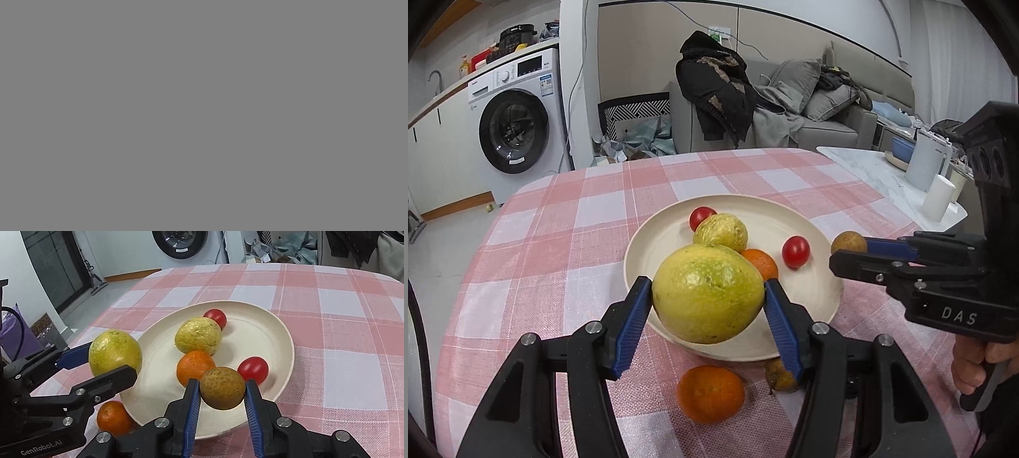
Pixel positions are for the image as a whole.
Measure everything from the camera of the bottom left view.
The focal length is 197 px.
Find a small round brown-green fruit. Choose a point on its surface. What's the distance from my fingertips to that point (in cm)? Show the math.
Where the fingertips would meet: pixel (222, 392), depth: about 12.9 cm
Small round brown-green fruit: pixel (222, 388), depth: about 10.9 cm
Forward = object depth - fingertip depth = 10.9 - 12.9 = -2.0 cm
Right of the fingertips: about 0.0 cm
Down from the fingertips: about -0.8 cm
Straight-line distance = sqrt(forward^2 + right^2 + down^2) = sqrt((-2.0)^2 + 0.0^2 + (-0.8)^2) = 2.2 cm
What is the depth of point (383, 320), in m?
0.216
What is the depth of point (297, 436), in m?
0.066
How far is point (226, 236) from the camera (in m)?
1.247
